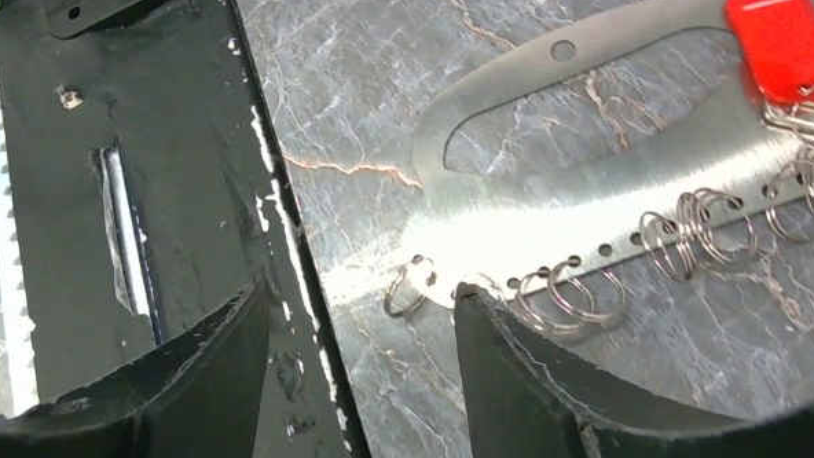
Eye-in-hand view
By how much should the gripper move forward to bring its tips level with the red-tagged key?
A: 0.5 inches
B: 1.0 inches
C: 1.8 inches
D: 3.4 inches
D

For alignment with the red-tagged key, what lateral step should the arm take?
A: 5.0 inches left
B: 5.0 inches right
B

